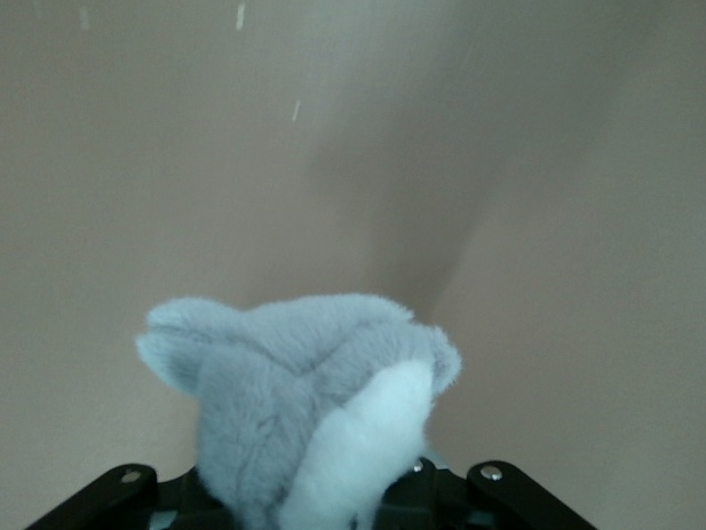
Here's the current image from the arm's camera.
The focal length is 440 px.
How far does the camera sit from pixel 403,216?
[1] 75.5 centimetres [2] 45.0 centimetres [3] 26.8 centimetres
3
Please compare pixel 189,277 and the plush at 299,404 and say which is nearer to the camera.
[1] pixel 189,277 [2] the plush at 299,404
2
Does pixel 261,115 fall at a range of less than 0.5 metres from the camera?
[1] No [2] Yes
2
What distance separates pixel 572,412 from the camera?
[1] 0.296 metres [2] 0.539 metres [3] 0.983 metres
1
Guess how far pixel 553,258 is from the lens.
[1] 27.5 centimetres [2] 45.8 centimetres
1
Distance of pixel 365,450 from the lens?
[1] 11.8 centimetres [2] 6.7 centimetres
1
